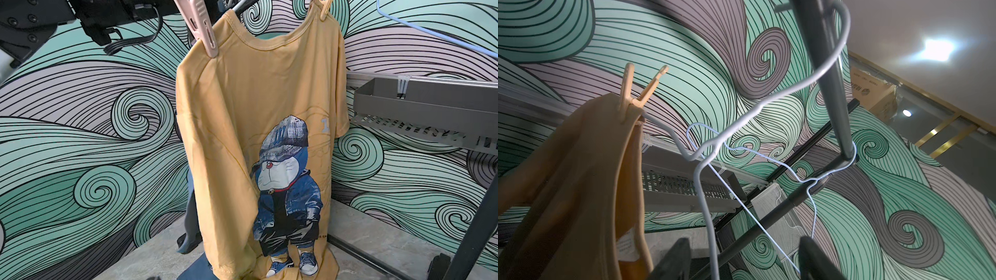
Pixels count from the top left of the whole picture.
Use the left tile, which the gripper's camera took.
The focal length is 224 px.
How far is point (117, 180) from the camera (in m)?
0.657
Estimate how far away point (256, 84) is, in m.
0.338
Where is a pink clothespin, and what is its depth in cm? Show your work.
Pixel: (200, 22)
Edge pixels: (182, 15), (205, 2)
Apparent size = sqrt((205 - 182)**2 + (15 - 2)**2) = 26 px
Actual size ~ 2.8 cm
Depth = focal length * actual size / apparent size = 224 * 2.8 / 26 = 24.1 cm
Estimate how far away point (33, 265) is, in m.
0.567
